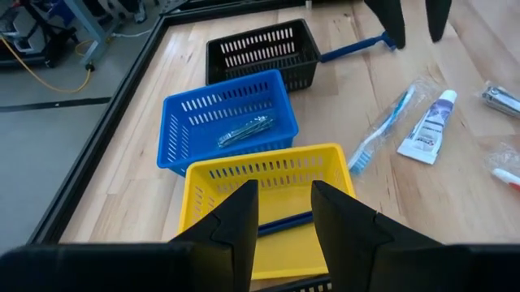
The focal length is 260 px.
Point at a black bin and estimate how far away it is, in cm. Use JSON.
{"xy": [275, 47], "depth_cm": 42.1}
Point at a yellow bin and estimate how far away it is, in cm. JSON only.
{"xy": [286, 169], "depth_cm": 26.6}
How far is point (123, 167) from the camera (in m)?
0.361
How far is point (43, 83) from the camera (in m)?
2.277
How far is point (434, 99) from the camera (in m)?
0.331
